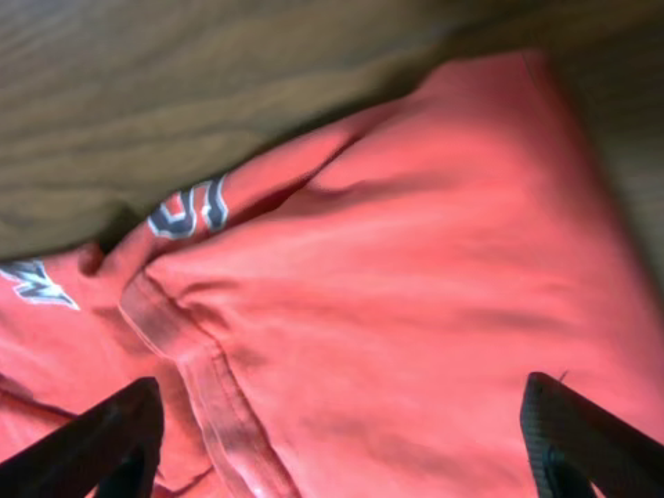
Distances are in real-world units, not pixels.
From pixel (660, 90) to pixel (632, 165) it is 22 millimeters.
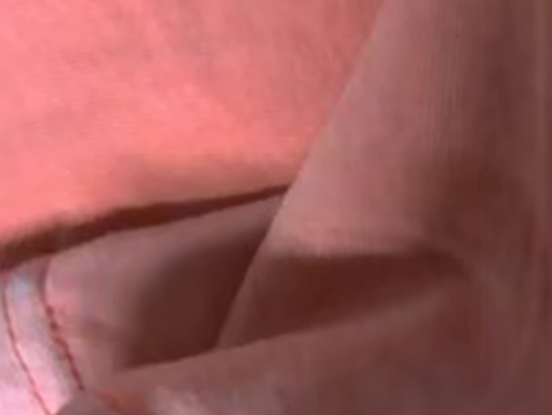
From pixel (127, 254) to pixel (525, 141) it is 66 millimeters.
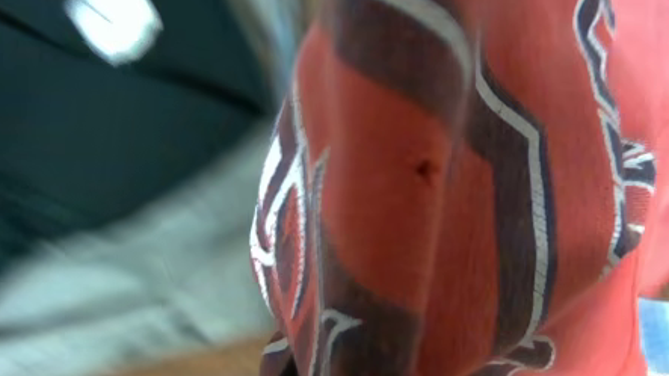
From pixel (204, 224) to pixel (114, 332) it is 74 millimeters.
